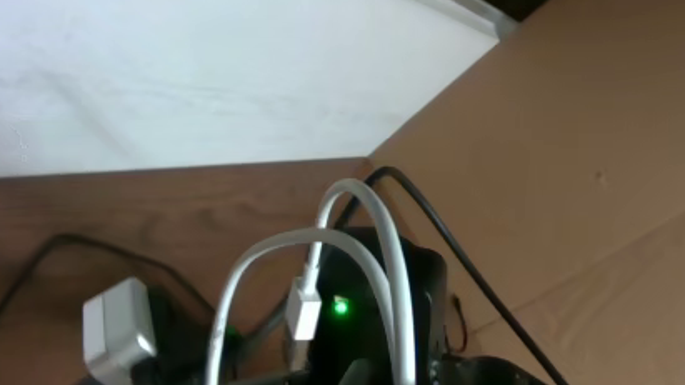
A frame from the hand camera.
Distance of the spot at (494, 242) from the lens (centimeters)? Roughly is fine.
98cm
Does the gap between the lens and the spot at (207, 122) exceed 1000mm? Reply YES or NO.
NO
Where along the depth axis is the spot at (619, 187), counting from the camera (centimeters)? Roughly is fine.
84cm
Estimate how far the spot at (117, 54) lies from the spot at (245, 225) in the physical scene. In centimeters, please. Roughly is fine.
33cm
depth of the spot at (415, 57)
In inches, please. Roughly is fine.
32in
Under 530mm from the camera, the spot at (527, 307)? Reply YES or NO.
NO
